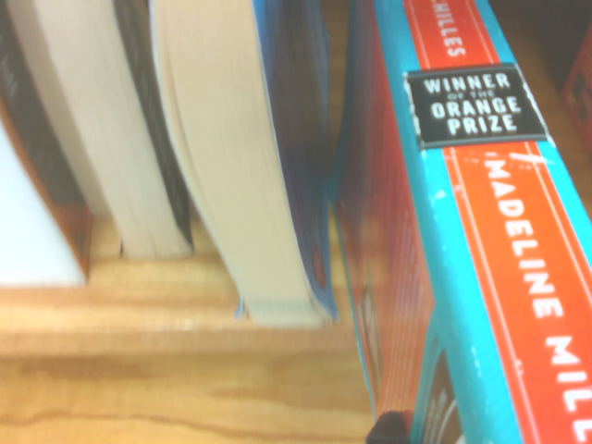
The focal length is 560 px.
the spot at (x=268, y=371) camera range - 53.3 cm
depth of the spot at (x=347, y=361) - 53.9 cm
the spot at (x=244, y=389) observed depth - 52.0 cm
